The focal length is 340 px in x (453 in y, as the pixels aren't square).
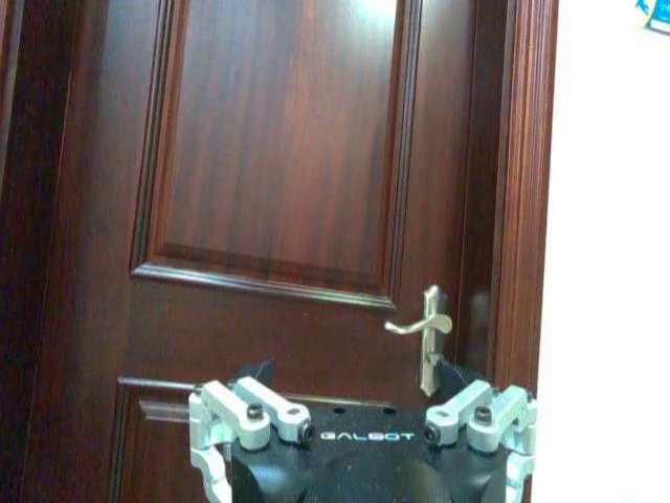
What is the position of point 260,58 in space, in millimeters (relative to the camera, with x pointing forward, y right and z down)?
(566, -125, -249)

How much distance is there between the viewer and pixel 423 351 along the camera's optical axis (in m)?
0.570

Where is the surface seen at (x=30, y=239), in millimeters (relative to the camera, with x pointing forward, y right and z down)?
(462, -411, -18)

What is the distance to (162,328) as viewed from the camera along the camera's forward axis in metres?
0.520

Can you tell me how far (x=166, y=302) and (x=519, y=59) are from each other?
0.614 meters

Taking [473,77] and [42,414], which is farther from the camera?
[473,77]

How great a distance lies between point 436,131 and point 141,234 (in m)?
0.503

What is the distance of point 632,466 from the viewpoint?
1.707 ft

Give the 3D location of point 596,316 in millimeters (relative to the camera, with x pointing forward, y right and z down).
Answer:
(525, 408, 70)

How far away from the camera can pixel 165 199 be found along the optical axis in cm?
53.2

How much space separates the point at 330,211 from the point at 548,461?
44.1 centimetres

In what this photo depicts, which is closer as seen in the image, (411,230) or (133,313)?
(133,313)

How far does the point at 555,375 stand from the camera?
51.2cm

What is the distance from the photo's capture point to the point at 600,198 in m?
0.536

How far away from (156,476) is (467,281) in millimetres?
538

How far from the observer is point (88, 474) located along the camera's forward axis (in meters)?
0.497

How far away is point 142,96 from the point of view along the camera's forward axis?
1.744 feet

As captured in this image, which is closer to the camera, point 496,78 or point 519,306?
point 519,306

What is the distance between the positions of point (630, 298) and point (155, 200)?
2.487 ft

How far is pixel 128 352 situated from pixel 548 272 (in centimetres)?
64.4

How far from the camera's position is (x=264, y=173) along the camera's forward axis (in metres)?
0.558
